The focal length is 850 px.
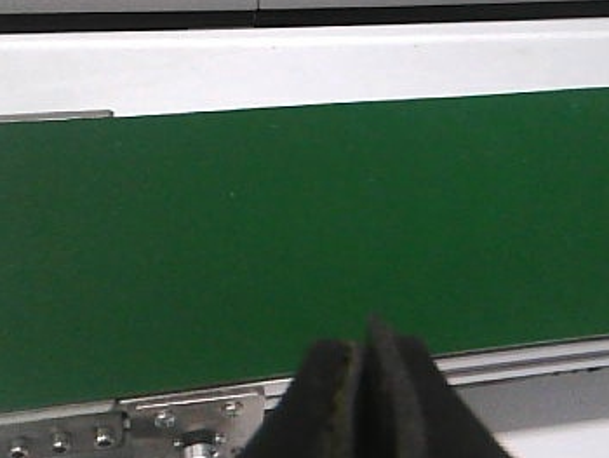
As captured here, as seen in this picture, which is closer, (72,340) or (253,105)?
(72,340)

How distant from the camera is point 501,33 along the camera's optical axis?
1.906ft

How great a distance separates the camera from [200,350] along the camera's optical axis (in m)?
0.326

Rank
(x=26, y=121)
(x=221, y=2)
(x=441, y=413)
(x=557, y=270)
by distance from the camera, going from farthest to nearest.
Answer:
1. (x=221, y=2)
2. (x=26, y=121)
3. (x=557, y=270)
4. (x=441, y=413)

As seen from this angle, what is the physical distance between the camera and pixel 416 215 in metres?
0.377

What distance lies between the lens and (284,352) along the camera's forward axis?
0.327 m

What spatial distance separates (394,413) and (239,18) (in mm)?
505

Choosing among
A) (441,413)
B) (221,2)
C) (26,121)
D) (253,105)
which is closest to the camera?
(441,413)

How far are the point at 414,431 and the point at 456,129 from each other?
0.339m

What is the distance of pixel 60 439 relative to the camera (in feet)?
1.009

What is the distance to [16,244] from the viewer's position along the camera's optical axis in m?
0.354

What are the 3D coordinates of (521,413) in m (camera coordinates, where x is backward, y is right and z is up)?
(-0.391, 0.100, -0.085)

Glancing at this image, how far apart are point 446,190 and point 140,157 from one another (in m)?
0.140

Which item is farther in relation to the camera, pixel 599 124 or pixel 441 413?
pixel 599 124

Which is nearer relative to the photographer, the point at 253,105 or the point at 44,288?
the point at 44,288

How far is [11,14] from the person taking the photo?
1.799 ft

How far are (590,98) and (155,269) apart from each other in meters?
0.240

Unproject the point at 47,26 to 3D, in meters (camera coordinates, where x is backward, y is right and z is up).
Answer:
(-0.553, -0.163, 0.129)

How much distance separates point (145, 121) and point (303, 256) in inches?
4.25

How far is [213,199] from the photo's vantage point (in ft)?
1.236

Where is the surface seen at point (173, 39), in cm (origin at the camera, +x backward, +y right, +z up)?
(-55.5, -8.5, 12.3)

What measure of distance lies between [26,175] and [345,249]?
142 mm

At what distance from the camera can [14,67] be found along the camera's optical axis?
1.730 feet
